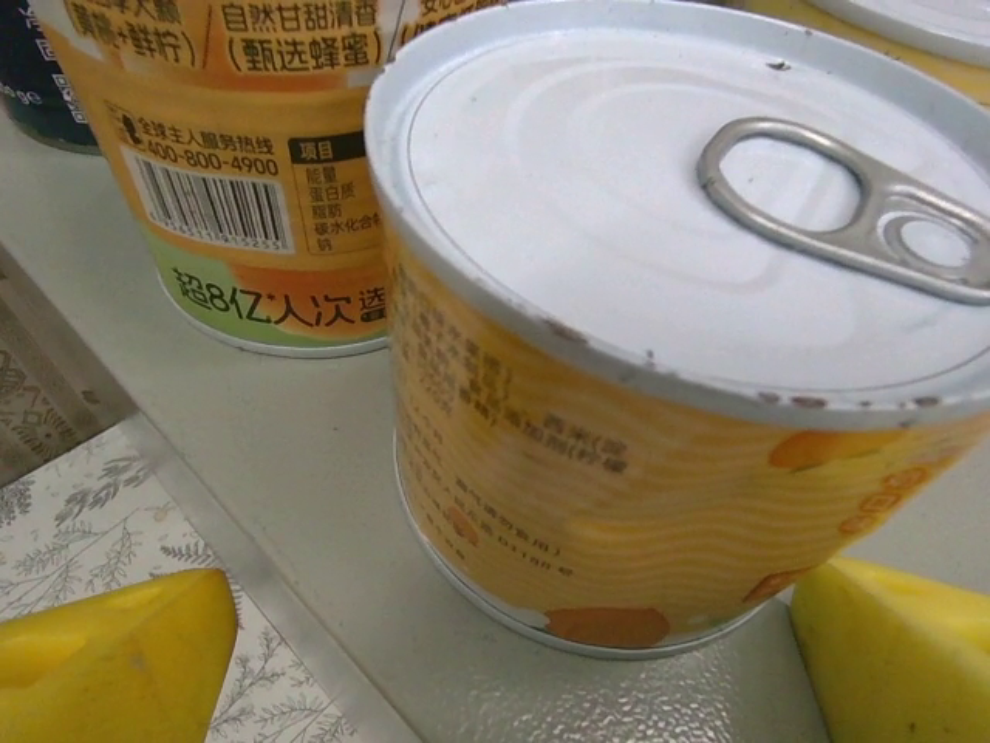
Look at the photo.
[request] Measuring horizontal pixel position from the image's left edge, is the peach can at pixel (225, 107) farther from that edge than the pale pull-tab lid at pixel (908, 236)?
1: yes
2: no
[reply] 2
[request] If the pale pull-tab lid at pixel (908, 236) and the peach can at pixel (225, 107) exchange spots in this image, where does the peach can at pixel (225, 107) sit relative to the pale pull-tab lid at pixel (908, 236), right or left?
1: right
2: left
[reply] 1
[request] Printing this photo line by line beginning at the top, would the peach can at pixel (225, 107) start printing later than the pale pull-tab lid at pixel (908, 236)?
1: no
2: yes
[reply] 1
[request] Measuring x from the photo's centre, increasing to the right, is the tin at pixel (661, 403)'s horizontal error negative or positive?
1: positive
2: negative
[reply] 1
